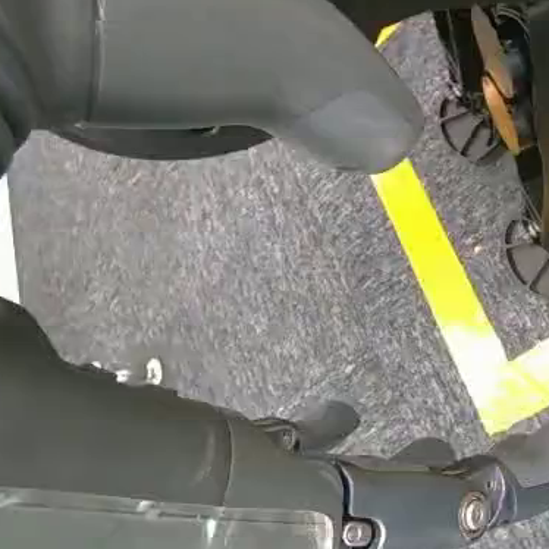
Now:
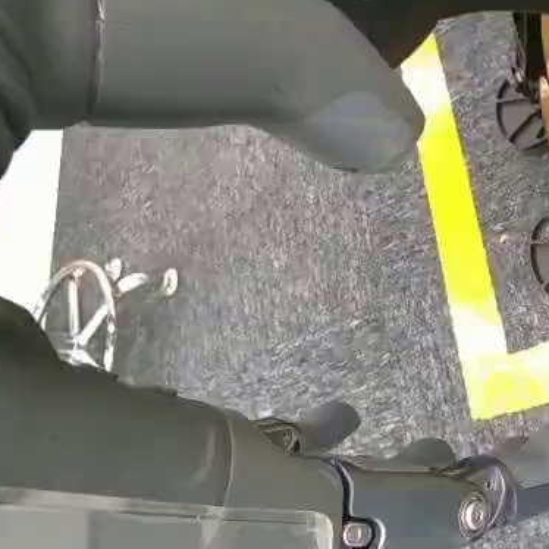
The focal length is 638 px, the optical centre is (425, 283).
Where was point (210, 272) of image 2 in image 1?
[193, 353]
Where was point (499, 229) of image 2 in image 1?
[472, 242]
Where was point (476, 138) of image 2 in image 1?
[428, 160]
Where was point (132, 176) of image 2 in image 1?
[94, 277]
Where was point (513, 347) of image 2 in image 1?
[511, 353]
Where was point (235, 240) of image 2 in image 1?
[211, 315]
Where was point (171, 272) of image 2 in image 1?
[152, 362]
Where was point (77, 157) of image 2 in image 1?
[33, 273]
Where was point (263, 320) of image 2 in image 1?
[257, 388]
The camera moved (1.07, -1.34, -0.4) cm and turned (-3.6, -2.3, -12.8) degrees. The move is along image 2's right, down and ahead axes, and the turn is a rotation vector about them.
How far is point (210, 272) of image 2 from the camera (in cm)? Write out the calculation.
In image 1: (193, 353)
Lens distortion: small
Without the rotation = (193, 353) rotated by (3.6, 2.3, 12.8) degrees = (217, 263)
Disparity in y = 263 − 272 = -9 px, too small to triangulate
Estimated depth ≈ 93.9 cm
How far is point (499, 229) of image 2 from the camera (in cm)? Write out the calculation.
In image 1: (472, 242)
Lens distortion: small
Without the rotation = (472, 242) rotated by (3.6, 2.3, 12.8) degrees = (510, 216)
Disparity in y = 216 − 229 = -13 px
Pixels from centre = 216 − 283 = -67 px
Depth = (focal length × move down − pixels from centre × move ahead) ÷ disparity = (638 × (-1.34) − (-67) × (-0.4)) ÷ (-13) = (-854.92 − 26.8) ÷ (-13) = -881.72 ÷ (-13) = 67.8 cm
